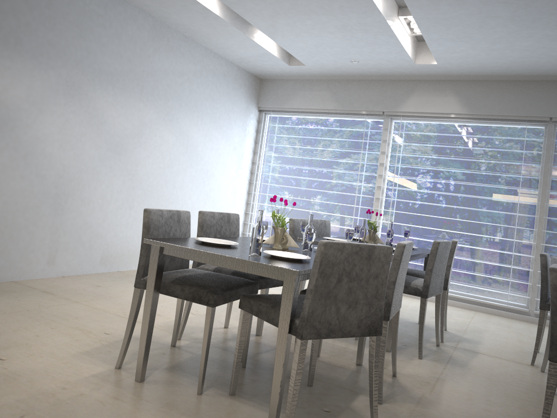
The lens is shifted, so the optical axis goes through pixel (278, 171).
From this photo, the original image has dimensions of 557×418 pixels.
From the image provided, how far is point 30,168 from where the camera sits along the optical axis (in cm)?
372

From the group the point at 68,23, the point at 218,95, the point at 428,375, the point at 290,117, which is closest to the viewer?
the point at 428,375

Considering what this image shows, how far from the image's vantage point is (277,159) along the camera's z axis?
659 cm

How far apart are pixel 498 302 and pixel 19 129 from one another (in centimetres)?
486

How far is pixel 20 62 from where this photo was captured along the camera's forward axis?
3.57m

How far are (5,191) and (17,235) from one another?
37 centimetres

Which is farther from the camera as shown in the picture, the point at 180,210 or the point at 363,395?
the point at 180,210

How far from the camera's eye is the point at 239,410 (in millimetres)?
2003

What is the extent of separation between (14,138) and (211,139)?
8.14 feet

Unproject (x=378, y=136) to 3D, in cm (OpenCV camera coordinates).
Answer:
(124, -43, 597)

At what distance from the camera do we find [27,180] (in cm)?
371

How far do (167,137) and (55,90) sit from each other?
4.58 ft

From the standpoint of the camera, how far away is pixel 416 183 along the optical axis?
18.7 ft

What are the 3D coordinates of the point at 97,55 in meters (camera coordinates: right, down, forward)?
(-1.57, -1.00, 4.18)

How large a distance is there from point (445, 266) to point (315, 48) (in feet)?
8.66

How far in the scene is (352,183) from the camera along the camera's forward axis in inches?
239

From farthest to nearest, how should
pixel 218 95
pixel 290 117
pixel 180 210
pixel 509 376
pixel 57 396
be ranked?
pixel 290 117
pixel 218 95
pixel 509 376
pixel 180 210
pixel 57 396

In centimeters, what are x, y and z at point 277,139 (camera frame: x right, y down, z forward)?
(-1, -43, 662)

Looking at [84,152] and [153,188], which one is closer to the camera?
[84,152]

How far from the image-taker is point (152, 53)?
476cm

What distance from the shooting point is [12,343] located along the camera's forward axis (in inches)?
94.5

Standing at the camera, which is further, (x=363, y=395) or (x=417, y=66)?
(x=417, y=66)

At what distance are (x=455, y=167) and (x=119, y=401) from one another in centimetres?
457
